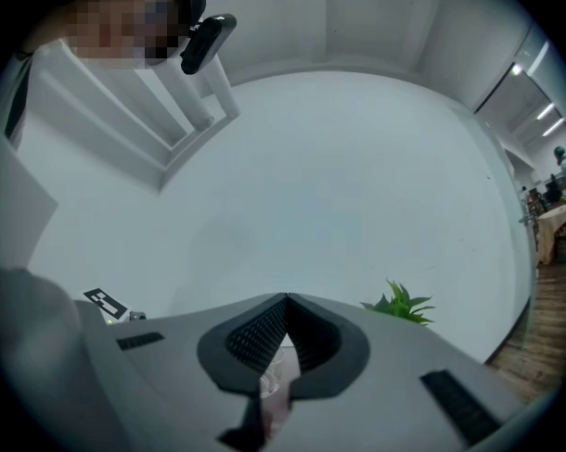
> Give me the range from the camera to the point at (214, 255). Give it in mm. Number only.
514
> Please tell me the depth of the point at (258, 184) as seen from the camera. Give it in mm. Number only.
552
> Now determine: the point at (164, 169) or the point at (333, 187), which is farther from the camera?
point at (164, 169)
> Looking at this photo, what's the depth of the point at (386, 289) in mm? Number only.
395
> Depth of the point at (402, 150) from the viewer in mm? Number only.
499
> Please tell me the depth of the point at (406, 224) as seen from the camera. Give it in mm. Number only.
430
